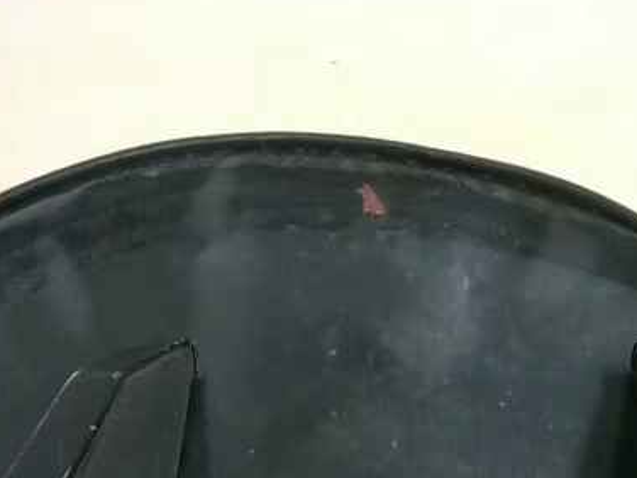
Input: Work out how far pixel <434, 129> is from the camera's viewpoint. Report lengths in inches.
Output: 6.0 in
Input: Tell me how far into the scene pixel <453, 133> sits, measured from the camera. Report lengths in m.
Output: 0.151 m
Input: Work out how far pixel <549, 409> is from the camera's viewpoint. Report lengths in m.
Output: 0.101 m
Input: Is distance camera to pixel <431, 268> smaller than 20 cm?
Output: yes
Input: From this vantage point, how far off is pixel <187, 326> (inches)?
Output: 4.5 in
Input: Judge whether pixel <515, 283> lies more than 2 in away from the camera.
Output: yes
